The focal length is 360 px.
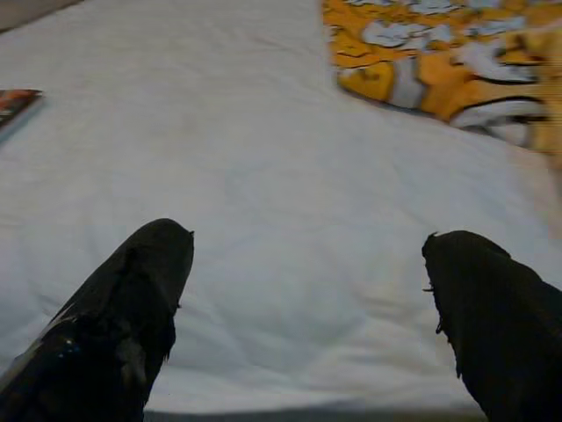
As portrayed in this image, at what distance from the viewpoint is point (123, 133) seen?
1.542 feet

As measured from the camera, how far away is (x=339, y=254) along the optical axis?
324 mm

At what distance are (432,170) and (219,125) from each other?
27.7 centimetres

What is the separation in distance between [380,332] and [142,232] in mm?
251

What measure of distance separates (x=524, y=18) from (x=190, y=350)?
1010mm

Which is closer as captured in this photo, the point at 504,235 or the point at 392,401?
the point at 392,401

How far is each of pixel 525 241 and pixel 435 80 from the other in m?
0.250

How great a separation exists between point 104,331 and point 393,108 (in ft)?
1.711

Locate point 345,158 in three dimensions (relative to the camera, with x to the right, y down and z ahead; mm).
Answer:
(73, -61, 426)

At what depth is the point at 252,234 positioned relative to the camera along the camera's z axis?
1.116 ft

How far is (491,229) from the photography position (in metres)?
0.339

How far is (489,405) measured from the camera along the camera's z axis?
0.237ft

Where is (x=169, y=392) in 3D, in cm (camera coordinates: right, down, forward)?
(-9.5, 15.0, 29.4)

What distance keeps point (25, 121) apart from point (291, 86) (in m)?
0.388

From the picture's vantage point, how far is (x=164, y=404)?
0.292 meters

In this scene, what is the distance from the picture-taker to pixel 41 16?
34.84 inches

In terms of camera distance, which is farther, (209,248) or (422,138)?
(422,138)

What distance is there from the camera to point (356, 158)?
1.397 feet

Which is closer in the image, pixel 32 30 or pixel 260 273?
pixel 260 273

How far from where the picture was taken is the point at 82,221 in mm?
354

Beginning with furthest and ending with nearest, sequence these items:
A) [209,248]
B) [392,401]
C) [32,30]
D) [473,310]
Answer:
[32,30] > [209,248] > [392,401] > [473,310]

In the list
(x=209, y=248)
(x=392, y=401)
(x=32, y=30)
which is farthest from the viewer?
(x=32, y=30)

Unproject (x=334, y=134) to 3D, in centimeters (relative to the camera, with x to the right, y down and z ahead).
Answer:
(6.6, -9.9, 46.7)
